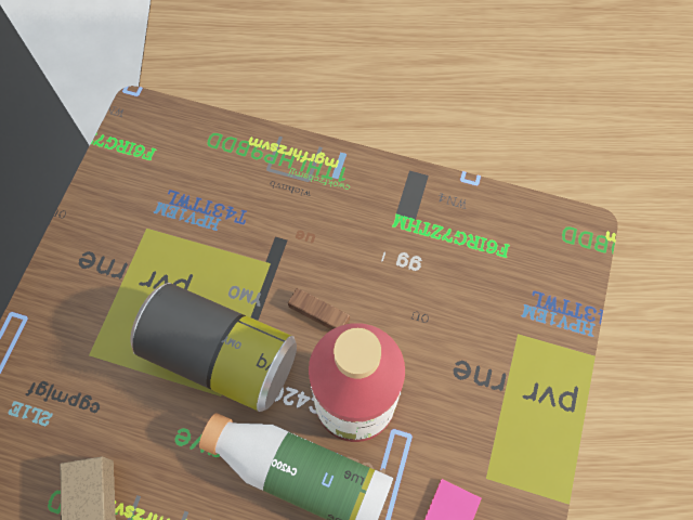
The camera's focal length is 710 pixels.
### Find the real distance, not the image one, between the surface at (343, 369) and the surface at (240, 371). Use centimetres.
13

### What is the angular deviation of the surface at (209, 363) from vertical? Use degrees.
55

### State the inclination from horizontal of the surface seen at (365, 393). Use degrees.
57

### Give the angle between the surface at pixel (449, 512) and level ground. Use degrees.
0

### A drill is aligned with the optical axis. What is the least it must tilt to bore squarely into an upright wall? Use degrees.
68

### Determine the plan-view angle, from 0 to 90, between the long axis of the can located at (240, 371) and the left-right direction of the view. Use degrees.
24

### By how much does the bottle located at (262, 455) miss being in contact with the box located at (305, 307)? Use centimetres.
10

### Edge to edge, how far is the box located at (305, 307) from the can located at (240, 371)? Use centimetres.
3

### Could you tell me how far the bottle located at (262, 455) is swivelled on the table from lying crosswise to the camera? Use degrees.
23

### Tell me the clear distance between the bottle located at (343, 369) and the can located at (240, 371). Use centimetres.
3

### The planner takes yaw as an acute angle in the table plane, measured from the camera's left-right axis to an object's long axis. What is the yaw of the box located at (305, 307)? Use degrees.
29

